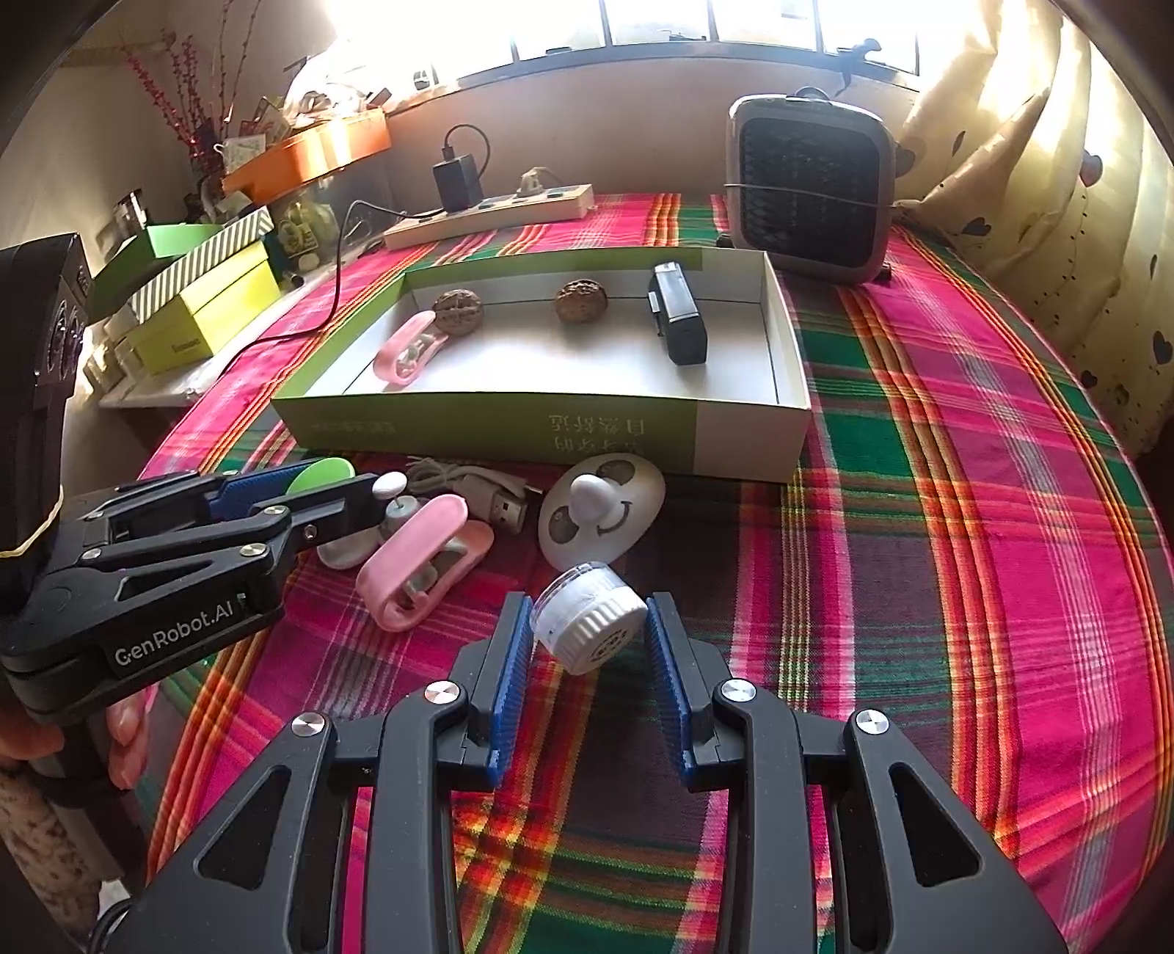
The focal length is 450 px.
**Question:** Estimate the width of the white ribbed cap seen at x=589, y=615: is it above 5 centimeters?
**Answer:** no

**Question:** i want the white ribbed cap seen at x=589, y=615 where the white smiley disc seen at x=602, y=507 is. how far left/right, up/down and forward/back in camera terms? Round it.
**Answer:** 0 centimeters to the right, then 2 centimeters up, then 3 centimeters forward

